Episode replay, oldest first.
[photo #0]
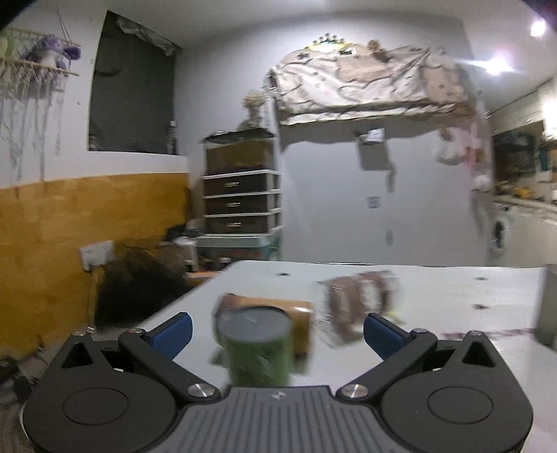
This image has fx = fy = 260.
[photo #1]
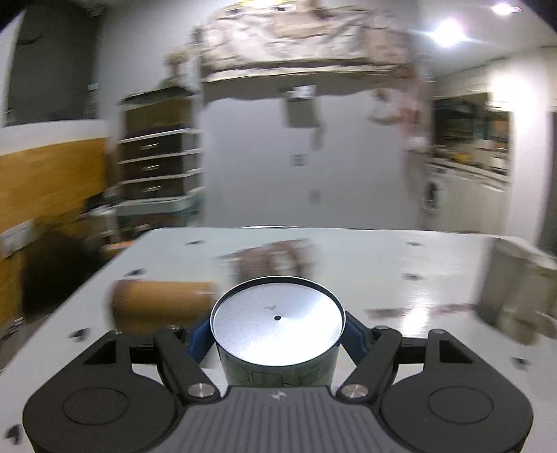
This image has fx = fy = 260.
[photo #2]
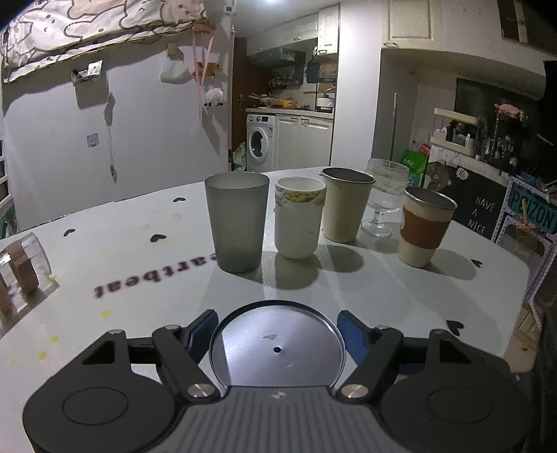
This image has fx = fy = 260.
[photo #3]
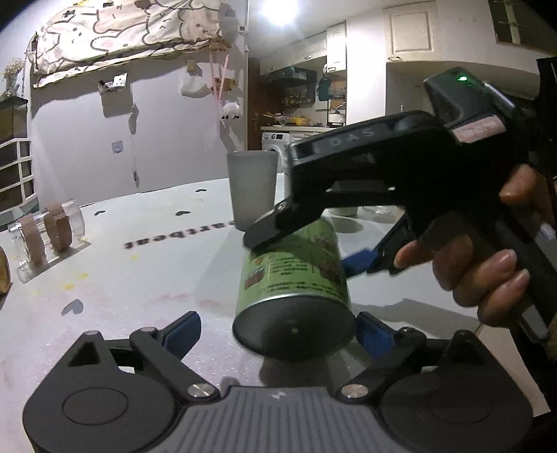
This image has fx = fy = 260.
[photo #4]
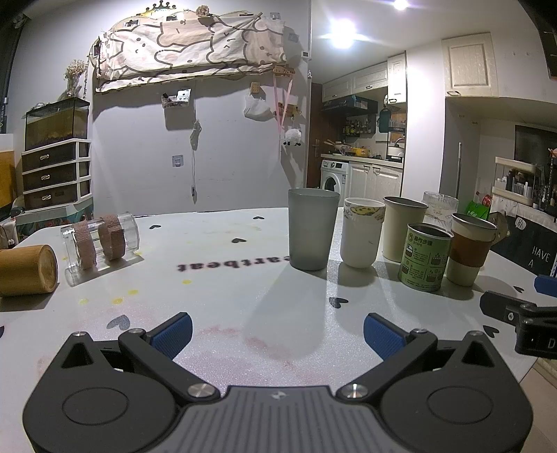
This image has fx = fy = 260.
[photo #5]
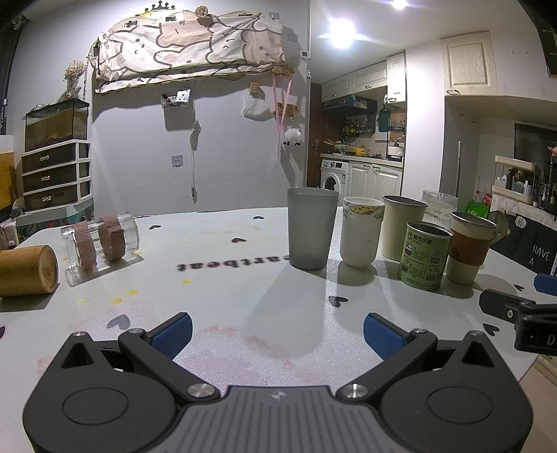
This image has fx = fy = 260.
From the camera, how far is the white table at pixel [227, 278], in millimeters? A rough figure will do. About 351 millimetres
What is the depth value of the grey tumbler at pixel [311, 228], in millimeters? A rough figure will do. About 360 millimetres
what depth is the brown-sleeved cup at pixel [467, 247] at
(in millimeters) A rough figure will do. About 317 millimetres
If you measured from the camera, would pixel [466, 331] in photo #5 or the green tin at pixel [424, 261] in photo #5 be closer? Pixel [466, 331] in photo #5
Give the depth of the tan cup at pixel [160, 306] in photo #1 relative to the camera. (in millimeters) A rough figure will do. About 251 millimetres
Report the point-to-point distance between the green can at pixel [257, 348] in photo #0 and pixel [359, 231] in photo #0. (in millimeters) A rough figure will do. About 1116 millimetres
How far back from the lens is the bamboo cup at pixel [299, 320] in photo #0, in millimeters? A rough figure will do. About 298 millimetres
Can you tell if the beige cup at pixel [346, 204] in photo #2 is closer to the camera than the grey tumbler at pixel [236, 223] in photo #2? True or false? False
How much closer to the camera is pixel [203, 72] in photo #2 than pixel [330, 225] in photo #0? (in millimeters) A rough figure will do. 342 millimetres
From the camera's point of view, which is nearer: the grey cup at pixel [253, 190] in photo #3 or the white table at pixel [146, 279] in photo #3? The white table
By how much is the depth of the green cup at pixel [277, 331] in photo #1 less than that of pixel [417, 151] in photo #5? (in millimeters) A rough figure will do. 1621 millimetres
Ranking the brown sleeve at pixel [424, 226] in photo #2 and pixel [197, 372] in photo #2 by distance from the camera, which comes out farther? The brown sleeve at pixel [424, 226] in photo #2
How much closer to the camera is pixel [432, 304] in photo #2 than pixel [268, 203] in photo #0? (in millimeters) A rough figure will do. 847 millimetres
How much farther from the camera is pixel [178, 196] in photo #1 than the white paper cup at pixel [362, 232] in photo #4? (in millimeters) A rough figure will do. 636 millimetres
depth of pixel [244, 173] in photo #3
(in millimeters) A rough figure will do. About 338 millimetres
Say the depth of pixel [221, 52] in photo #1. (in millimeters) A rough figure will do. About 901 millimetres
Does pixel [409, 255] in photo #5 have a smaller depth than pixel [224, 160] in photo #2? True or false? True
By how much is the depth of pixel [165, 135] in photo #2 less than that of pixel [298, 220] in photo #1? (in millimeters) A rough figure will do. 247 millimetres
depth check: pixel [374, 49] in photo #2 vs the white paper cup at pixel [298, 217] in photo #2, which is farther Pixel [374, 49] in photo #2
